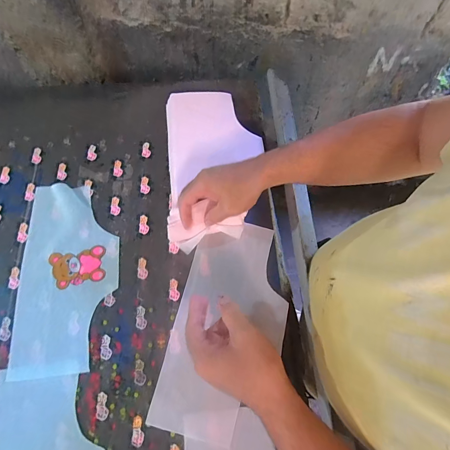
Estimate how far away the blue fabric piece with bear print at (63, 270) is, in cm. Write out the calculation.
Opposite edges: (83, 186), (51, 377)
Real span ≈ 31.1 cm
Span in pixels = √((83 - 51)² + (377 - 186)²) = 194 px
Focal length ≈ 290 px
Depth = focal length · real span / span in pixels = 290 · 31.1 / 194 = 46.5 cm
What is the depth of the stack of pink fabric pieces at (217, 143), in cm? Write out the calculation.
Opposite edges: (185, 92), (187, 254)
Real span ≈ 29.3 cm
Span in pixels = √((187 - 185)² + (254 - 92)²) = 162 px
Depth = focal length · real span / span in pixels = 290 · 29.3 / 162 = 52.5 cm
